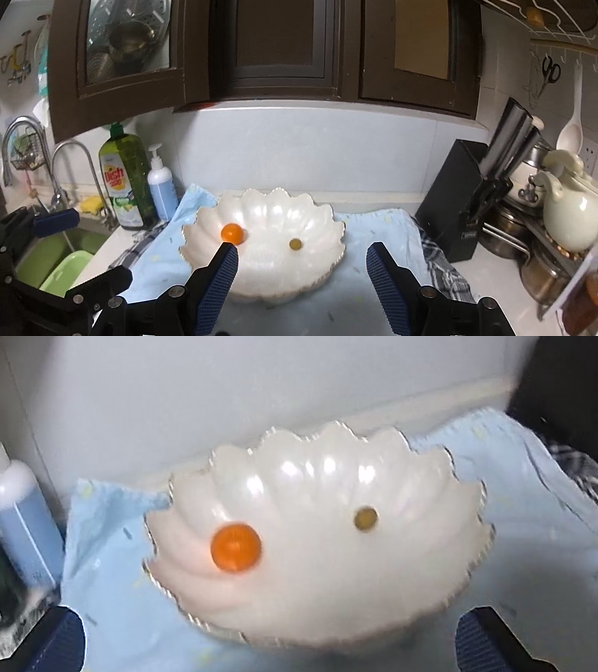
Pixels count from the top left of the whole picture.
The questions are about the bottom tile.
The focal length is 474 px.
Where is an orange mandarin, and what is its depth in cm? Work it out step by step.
Position in the image: (235, 547)
Endpoints: (211, 558), (259, 538)
Size in the image = √((259 - 211)² + (558 - 538)²) = 52 px
Real size ≈ 4.5 cm
Distance from the camera = focal length × real size / size in the image = 474 × 4.5 / 52 = 41.0 cm
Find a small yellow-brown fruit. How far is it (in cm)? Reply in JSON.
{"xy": [363, 519], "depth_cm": 43.4}
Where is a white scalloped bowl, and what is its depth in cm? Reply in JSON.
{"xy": [414, 563], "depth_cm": 38.6}
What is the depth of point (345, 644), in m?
0.273
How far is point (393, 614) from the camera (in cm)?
34.5
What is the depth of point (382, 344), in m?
0.510
